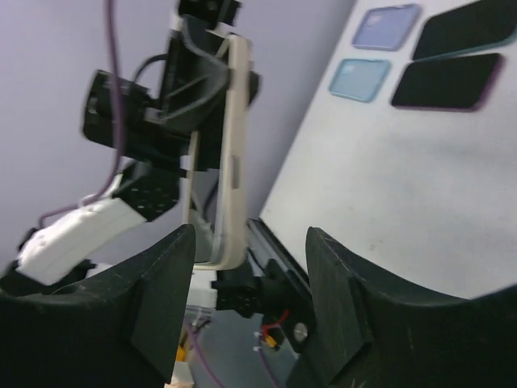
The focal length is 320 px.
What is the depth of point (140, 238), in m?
0.763
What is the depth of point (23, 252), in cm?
40.8
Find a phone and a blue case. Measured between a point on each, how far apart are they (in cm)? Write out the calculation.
Phone: at (451, 84), depth ≈ 39.9 cm
Blue case: at (358, 80), depth ≈ 59.5 cm
Gap across the image ≈ 9.3 cm
Depth gap = 59.5 - 39.9 = 19.6 cm
Straight-line distance = sqrt(gap across the image^2 + depth gap^2) = sqrt(9.3^2 + 19.6^2) = 21.7 cm
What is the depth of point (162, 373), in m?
0.096
